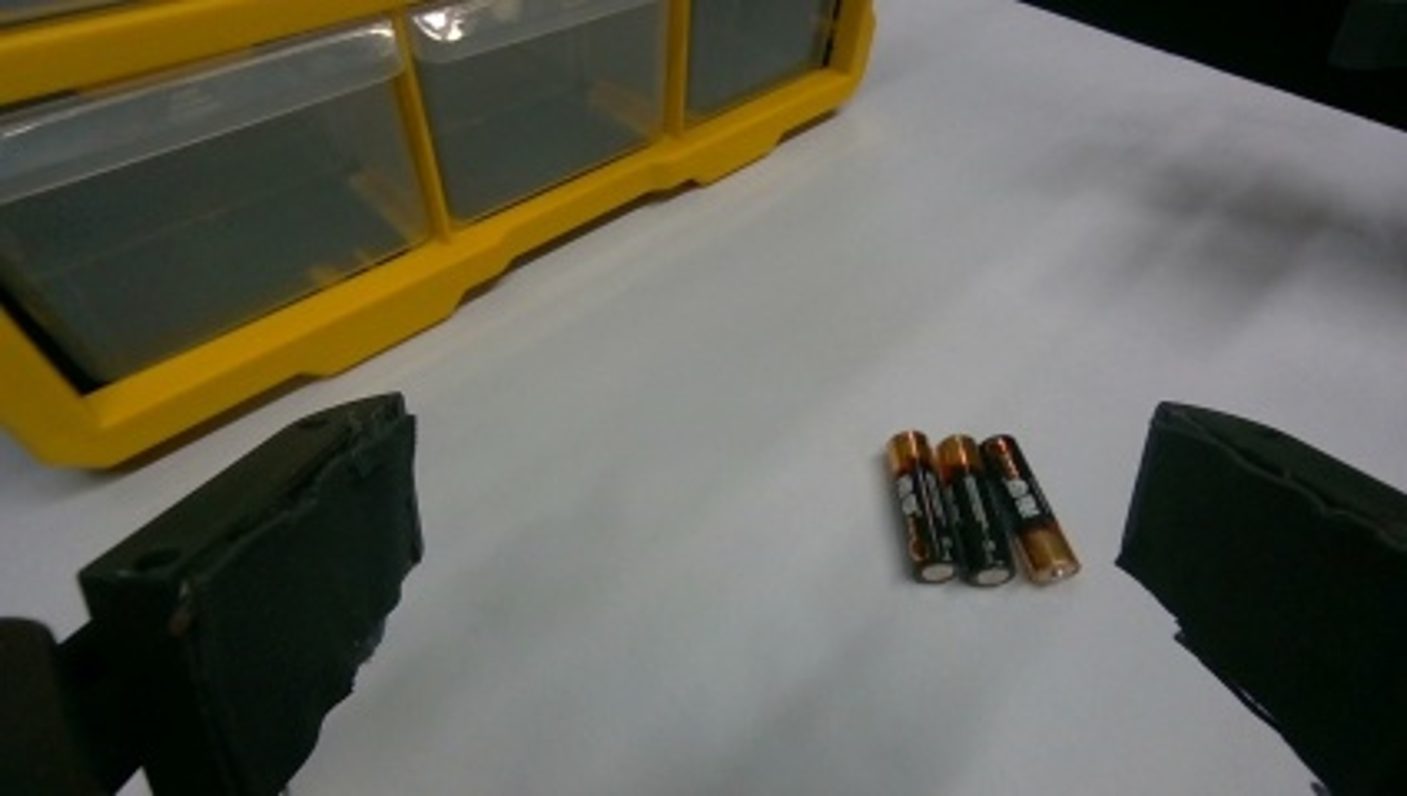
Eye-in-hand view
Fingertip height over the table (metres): 0.105
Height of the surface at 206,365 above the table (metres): 0.024
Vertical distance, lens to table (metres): 0.194
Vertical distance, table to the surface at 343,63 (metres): 0.100
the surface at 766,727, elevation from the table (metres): 0.000
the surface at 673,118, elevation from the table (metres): 0.035
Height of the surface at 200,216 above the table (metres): 0.064
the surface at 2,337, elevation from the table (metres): 0.058
